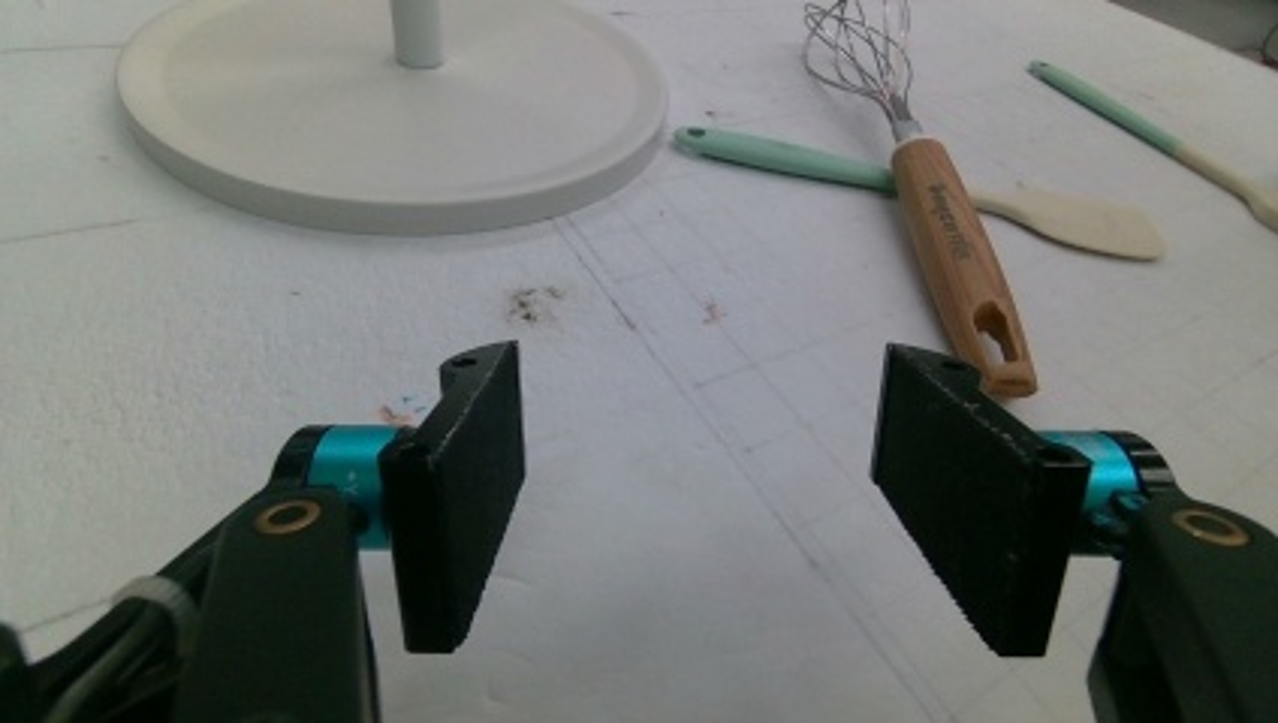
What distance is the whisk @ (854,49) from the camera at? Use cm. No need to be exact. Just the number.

39

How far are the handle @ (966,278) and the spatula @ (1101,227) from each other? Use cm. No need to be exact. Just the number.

12

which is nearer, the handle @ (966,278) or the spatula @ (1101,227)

handle

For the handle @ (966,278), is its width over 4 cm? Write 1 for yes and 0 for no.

0

